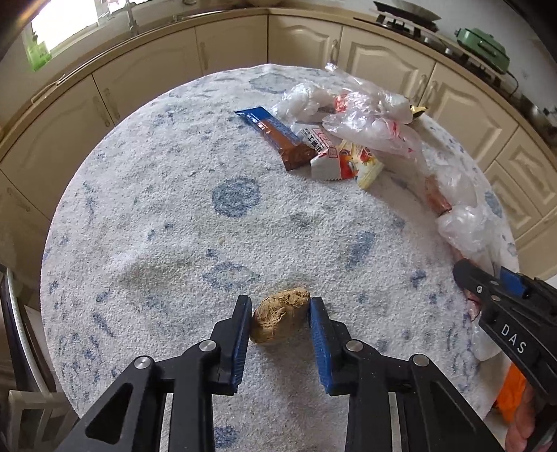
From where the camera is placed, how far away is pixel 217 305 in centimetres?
12.8

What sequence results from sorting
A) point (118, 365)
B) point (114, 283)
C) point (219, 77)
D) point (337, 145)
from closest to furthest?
point (118, 365), point (114, 283), point (337, 145), point (219, 77)

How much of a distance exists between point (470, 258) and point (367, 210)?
95 millimetres

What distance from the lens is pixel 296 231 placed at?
15.6 centimetres

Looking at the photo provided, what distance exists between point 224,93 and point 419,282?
0.312 m

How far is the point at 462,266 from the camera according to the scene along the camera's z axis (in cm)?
12.8

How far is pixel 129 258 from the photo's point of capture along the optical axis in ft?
0.459

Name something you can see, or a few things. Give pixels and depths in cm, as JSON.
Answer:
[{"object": "blue-brown wrapper", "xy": [275, 137], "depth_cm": 18.6}]

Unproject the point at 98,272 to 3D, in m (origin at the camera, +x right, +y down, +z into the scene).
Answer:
(-0.144, 0.033, 0.134)

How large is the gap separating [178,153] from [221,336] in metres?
0.184

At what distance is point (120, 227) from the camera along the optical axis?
15.5cm

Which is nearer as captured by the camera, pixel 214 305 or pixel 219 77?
pixel 214 305

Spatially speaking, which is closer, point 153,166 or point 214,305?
point 214,305

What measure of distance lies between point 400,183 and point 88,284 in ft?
0.937

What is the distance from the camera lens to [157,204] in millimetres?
166

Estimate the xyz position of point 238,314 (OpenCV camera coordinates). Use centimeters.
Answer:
(-1.8, 4.0, 9.5)

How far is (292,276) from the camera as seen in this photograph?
0.454ft

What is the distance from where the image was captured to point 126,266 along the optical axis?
0.136m
